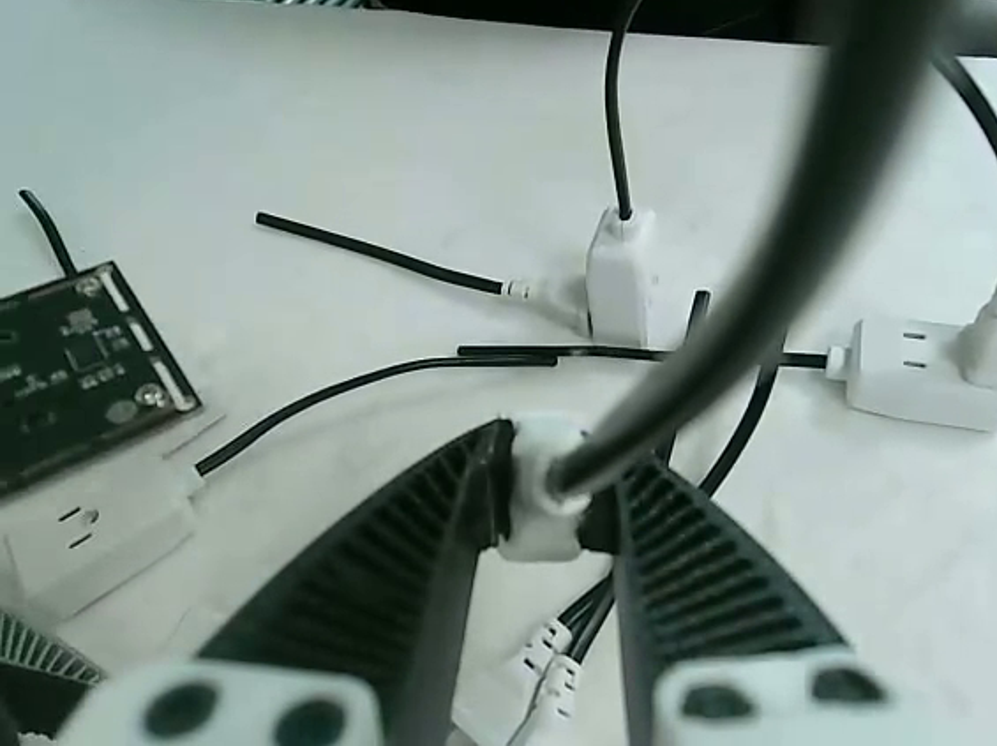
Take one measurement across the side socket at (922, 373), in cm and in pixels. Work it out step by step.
Actual size ≈ 3.2 cm
Edges: (916, 422), (929, 324)
Apparent size = √((929 - 916)² + (422 - 324)²) = 99 px
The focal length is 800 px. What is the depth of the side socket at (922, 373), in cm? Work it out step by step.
Distance from the camera = focal length · actual size / apparent size = 800 · 3.2 / 99 = 25.9 cm
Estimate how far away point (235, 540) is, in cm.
26.5
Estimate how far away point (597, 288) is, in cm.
27.0
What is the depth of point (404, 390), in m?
0.298
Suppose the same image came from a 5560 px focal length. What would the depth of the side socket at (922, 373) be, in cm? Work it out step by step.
Distance from the camera = focal length · actual size / apparent size = 5560 · 3.2 / 99 = 179.7 cm
